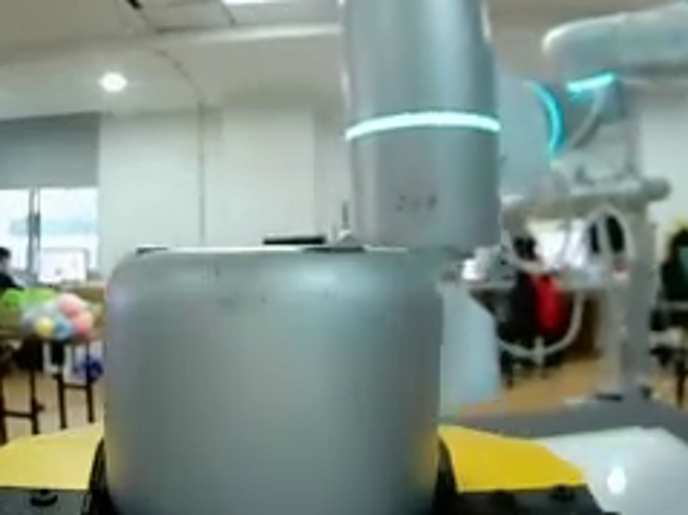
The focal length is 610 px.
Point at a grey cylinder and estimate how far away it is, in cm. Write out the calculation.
Location: (415, 18)
Edge pixels: (345, 107), (492, 100)
Apparent size = sqrt((492 - 345)**2 + (107 - 100)**2) = 147 px
Real size ~ 9.2 cm
Distance from the camera = focal length * real size / apparent size = 610 * 9.2 / 147 = 38.2 cm
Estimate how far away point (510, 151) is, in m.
0.431
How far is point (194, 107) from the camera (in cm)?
522.5
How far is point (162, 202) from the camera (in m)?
5.041
